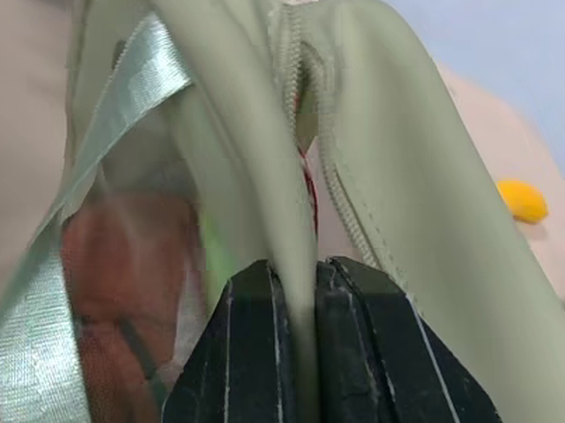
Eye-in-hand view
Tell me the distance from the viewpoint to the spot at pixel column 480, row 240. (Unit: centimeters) 11.1 cm
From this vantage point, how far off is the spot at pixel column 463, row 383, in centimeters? 6.5 cm
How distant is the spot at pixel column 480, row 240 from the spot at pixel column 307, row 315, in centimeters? 4.9 cm
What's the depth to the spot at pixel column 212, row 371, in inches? 2.5 in
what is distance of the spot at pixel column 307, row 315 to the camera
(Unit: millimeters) 79 mm
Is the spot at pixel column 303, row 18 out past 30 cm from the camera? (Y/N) N
